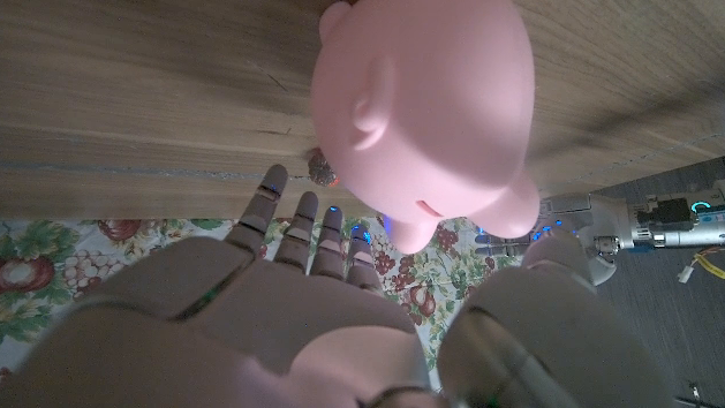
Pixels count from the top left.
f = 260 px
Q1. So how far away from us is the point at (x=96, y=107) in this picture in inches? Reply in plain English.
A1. The point at (x=96, y=107) appears at a camera distance of 8.2 inches.

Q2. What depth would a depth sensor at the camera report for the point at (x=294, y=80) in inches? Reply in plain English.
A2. From the viewpoint of this photo, the point at (x=294, y=80) is 7.9 inches away.

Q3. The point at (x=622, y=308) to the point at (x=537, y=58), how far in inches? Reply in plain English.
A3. The point at (x=622, y=308) and the point at (x=537, y=58) sit about 80.8 inches from each other.

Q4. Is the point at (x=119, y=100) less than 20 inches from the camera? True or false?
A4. true

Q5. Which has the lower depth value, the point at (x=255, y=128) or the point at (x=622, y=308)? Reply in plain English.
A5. In this photo, of the point at (x=255, y=128) and the point at (x=622, y=308), the one closer to the camera is the point at (x=255, y=128).

